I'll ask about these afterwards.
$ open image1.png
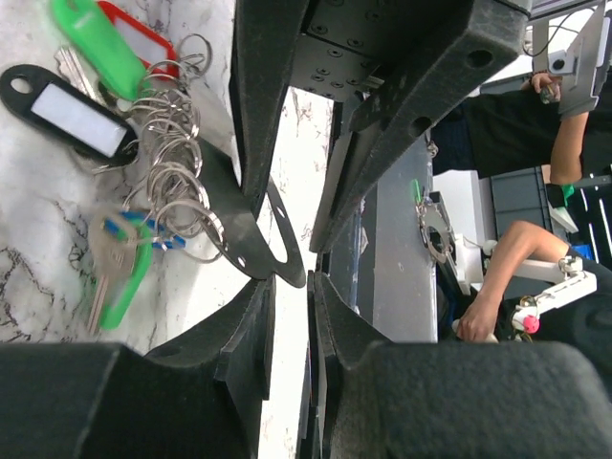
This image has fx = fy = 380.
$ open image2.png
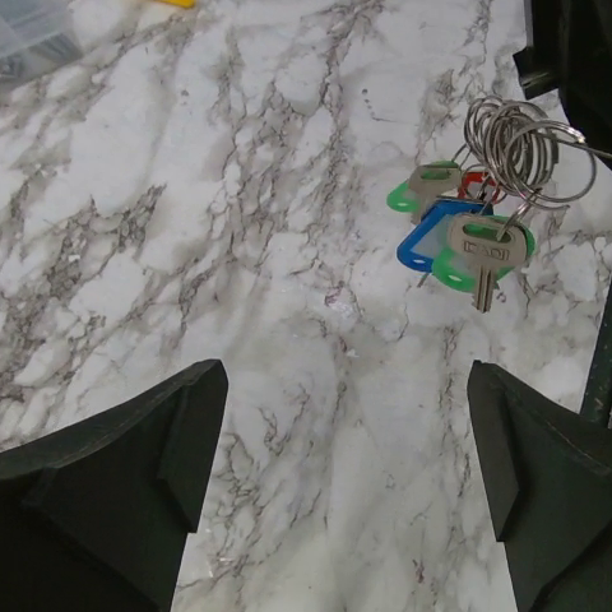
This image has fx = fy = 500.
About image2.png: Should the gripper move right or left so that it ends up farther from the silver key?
left
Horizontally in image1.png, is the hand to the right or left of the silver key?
right
